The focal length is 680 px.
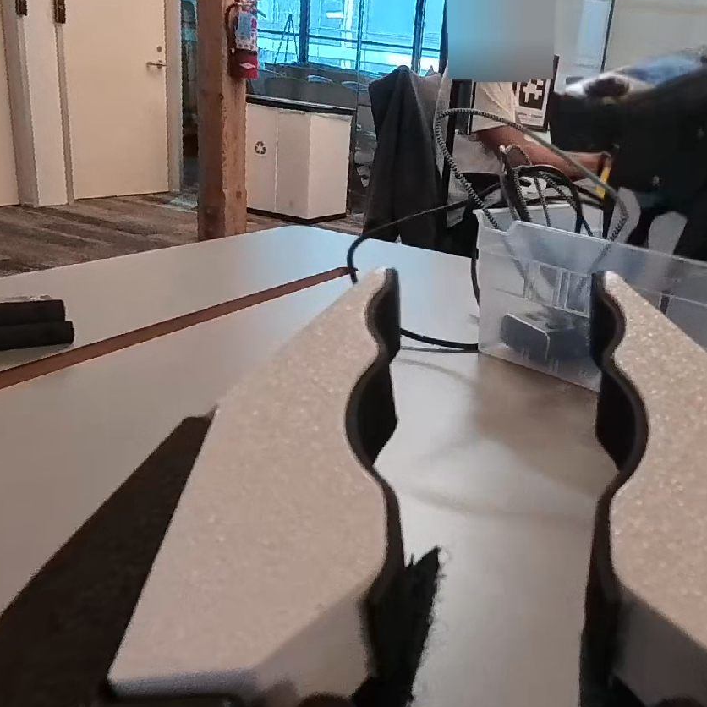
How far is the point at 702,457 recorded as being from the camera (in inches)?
3.12

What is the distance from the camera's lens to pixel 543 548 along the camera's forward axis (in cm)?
27.2

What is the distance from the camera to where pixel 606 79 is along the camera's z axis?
0.350 metres

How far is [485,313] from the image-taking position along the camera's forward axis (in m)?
0.477

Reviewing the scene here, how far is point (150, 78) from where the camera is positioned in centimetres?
507.9
